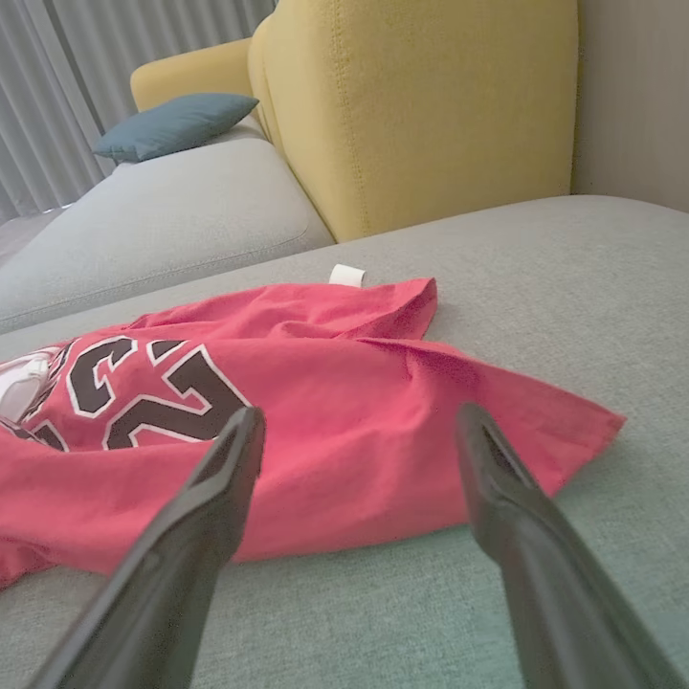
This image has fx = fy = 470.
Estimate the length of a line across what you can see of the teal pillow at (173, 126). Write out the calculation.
Real size ≈ 56.4 cm
Edge pixels: (102, 155), (249, 97)
Apparent size = √((249 − 102)² + (155 − 97)²) = 158 px
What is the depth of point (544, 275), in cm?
32.4
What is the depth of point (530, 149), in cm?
57.8
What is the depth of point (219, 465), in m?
0.09
